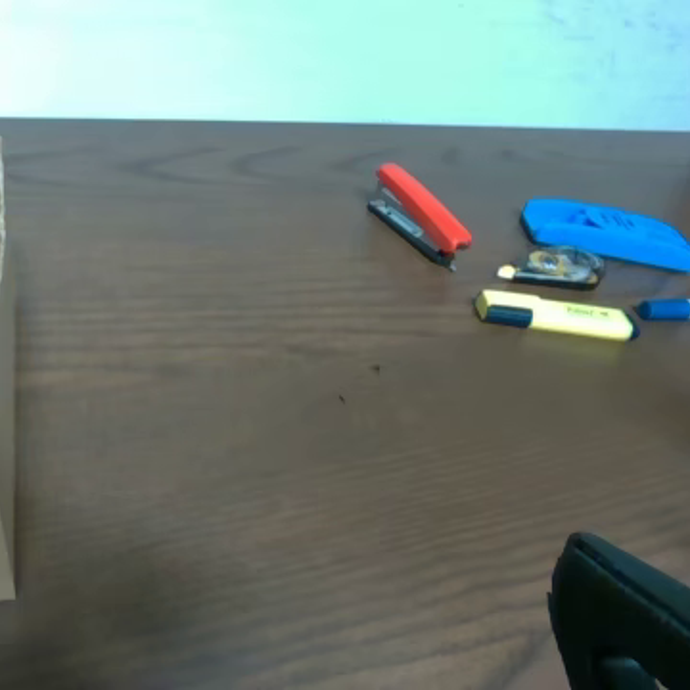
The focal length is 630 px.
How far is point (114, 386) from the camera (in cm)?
32.5
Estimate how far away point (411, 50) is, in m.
0.663
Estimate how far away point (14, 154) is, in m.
0.501
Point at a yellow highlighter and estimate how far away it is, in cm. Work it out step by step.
Pixel: (518, 309)
Edges: (475, 303), (635, 326)
Size in the image = sqrt((635 - 475)**2 + (326 - 303)**2) = 162 px
Physical size ~ 11.6 cm
Depth = focal length * physical size / size in the image = 630 * 11.6 / 162 = 45.1 cm
